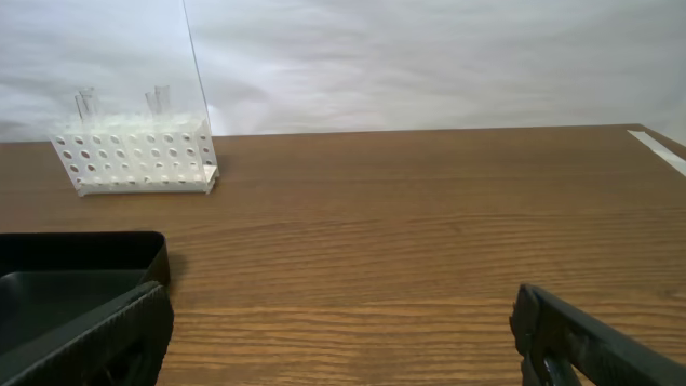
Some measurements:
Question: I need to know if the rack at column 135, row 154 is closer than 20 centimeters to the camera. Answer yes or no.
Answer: no

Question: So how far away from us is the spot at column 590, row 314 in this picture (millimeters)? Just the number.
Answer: 291

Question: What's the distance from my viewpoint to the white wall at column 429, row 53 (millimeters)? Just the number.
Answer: 559

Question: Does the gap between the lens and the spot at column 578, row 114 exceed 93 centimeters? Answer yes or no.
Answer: no

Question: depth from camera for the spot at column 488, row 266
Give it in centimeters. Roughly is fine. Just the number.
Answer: 34

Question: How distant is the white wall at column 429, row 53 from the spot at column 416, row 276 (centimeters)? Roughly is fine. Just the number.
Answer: 38

